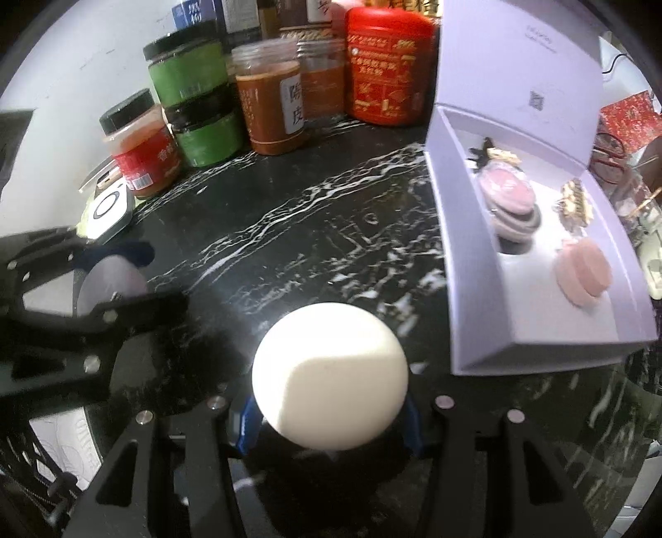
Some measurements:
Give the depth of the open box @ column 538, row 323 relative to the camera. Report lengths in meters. 0.140 meters
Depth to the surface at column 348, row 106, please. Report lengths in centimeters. 25.7 centimeters
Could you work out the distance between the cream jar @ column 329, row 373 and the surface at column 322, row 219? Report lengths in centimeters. 14.0 centimeters
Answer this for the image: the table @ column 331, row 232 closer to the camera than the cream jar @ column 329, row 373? no
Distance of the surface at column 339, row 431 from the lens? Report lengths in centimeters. 6.6 centimeters
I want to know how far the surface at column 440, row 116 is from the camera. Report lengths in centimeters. 17.6 centimeters
